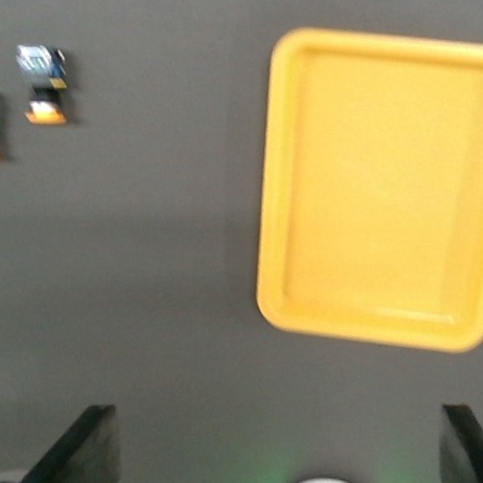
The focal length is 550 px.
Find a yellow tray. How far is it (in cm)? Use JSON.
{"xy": [397, 135], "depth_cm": 59.5}
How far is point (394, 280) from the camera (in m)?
0.648
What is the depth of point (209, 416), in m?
0.739
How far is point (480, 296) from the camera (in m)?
0.620
